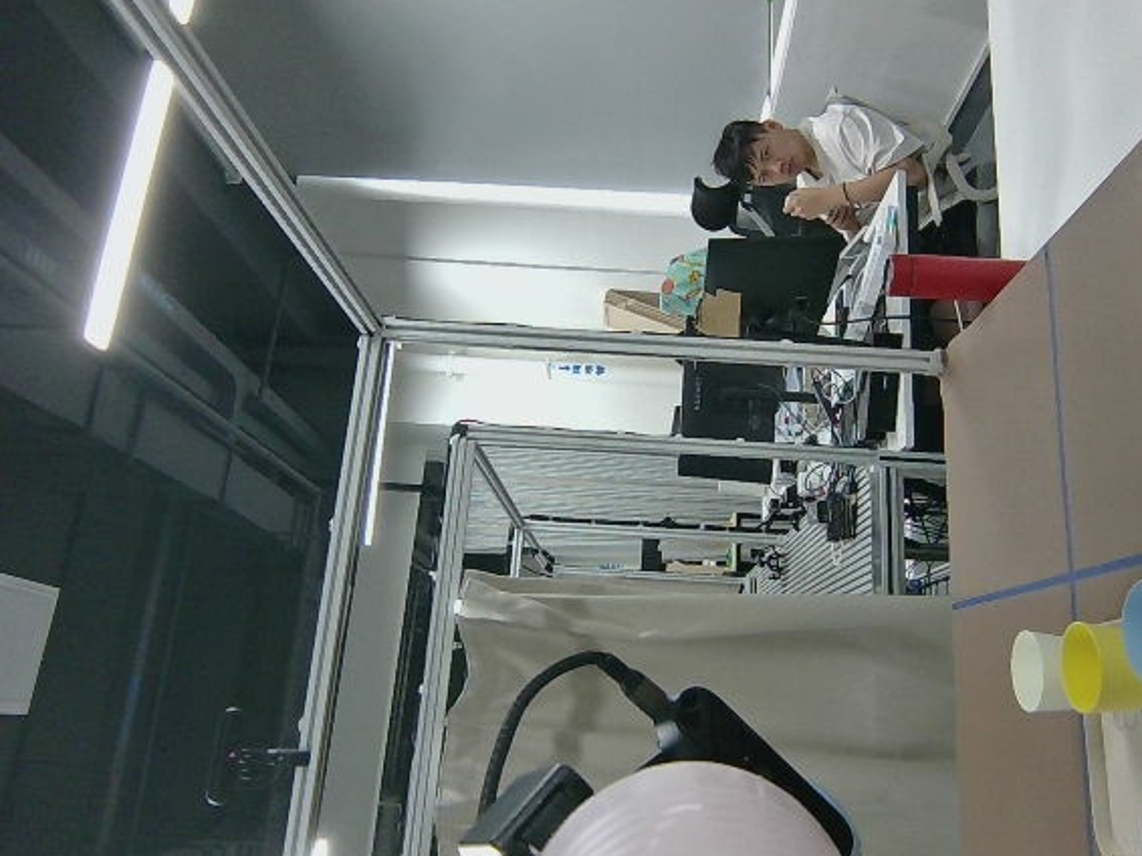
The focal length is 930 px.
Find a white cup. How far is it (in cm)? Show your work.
Position in the image: (1038, 653)
Edges: (1033, 633), (1043, 711)
Apparent span = √((1043 - 1033)² + (711 - 633)²) = 79 px
True span ≈ 7.2 cm
Depth = focal length × true span / apparent span = 930 × 7.2 / 79 = 84.8 cm
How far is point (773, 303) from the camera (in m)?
2.36
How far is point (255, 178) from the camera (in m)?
1.03
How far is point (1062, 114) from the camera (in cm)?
133.9
